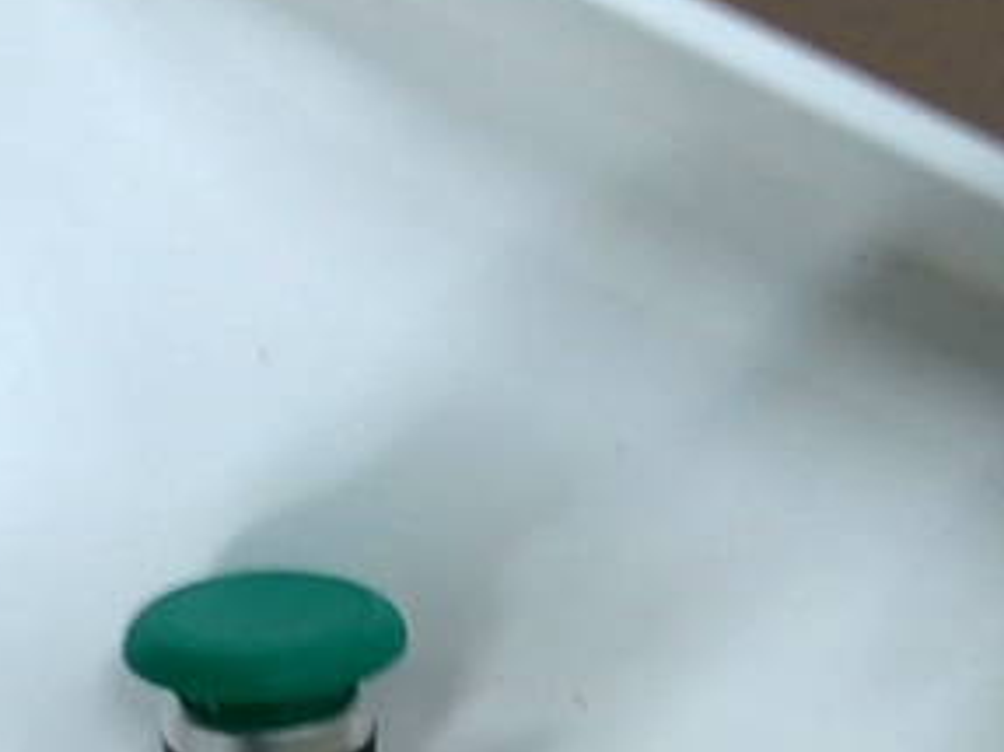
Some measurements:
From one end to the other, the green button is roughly 3.7 centimetres.
